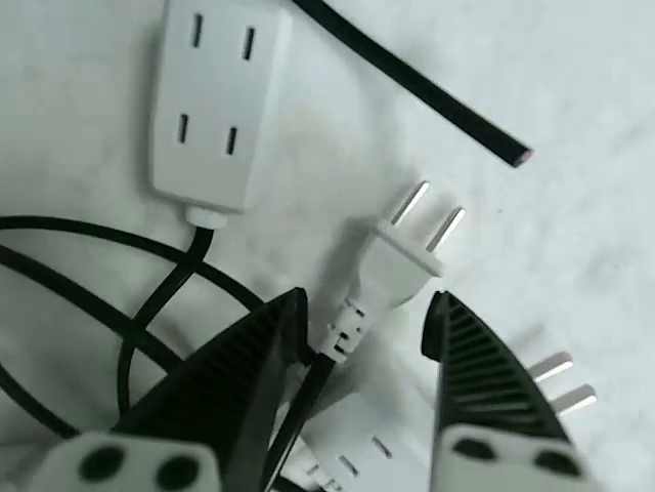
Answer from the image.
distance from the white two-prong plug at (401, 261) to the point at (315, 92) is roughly 53 millimeters
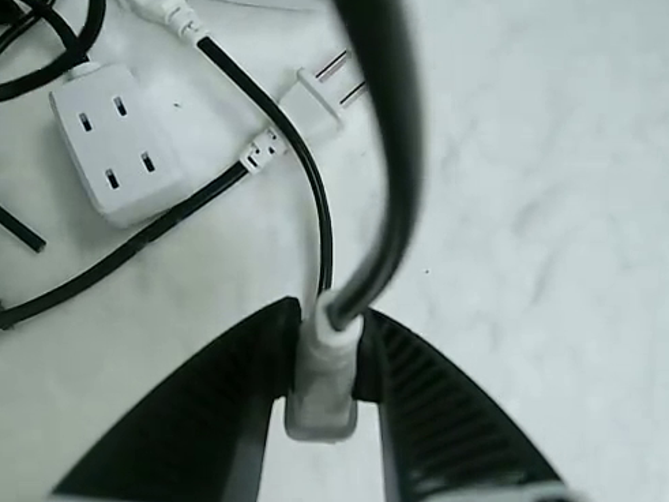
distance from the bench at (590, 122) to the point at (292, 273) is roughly 115 millimeters
